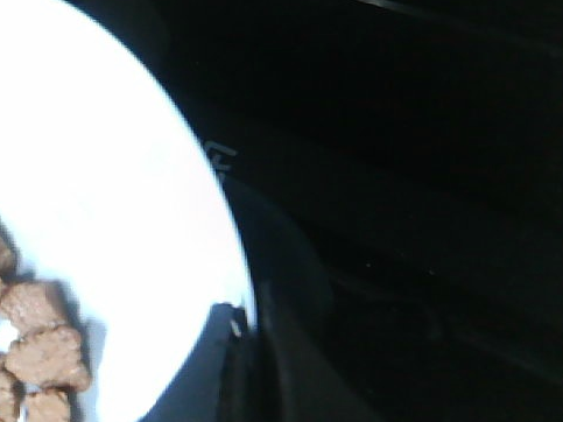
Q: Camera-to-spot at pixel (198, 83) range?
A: 219 mm
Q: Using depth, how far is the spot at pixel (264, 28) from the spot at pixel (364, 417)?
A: 174 mm
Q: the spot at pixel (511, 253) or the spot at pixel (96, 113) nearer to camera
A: the spot at pixel (96, 113)
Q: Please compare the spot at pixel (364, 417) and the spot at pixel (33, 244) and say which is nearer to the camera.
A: the spot at pixel (364, 417)
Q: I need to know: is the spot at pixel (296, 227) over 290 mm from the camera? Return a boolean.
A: false
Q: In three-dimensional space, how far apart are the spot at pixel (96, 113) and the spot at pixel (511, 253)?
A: 138 mm
